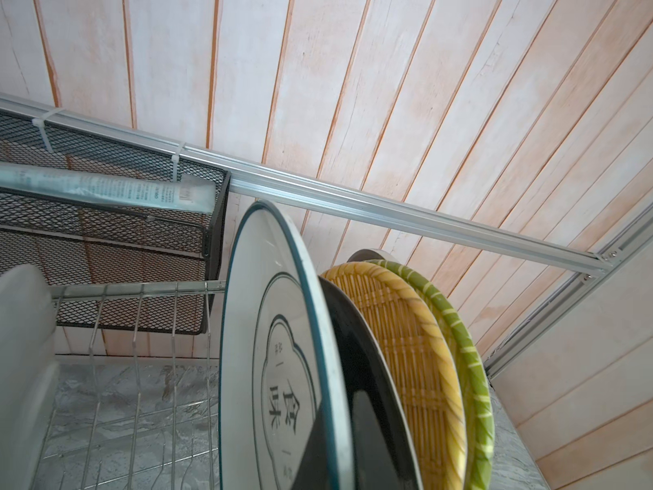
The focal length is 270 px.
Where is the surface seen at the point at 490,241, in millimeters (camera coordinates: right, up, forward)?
(284, 5, 456)

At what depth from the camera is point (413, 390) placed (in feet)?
0.475

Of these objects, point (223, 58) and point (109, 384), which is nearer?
point (223, 58)

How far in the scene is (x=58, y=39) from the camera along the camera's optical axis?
0.894 ft

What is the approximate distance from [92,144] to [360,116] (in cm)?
27.9

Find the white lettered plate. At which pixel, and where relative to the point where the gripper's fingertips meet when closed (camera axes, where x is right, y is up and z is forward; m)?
(266, 339), offset (-0.040, 0.002, 0.062)

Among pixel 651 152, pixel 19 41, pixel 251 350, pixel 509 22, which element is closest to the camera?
pixel 251 350

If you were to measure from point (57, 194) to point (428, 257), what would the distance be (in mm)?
482

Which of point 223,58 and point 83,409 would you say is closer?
point 223,58

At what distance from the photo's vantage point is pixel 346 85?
1.053ft

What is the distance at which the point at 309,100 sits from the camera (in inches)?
12.85

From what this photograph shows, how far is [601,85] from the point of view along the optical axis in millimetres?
345

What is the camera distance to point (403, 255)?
48.3 cm

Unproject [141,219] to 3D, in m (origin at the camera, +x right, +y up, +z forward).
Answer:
(-0.166, 0.021, 0.261)

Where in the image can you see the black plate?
[363,361]

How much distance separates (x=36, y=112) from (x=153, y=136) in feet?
0.289

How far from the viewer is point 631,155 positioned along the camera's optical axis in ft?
1.347

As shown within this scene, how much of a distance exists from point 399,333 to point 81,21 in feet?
1.219

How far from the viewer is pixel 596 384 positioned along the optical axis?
527 millimetres
